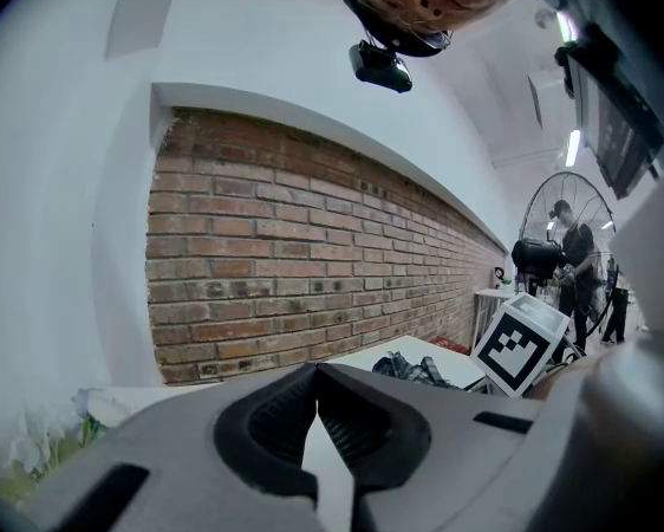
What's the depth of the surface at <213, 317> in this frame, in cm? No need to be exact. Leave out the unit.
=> 41
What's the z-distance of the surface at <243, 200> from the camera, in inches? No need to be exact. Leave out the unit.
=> 18
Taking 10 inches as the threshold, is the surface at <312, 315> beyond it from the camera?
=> yes
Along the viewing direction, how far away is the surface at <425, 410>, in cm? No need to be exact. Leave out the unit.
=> 5
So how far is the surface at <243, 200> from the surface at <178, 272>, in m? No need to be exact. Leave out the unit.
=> 0.27
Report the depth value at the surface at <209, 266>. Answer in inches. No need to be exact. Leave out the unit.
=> 16
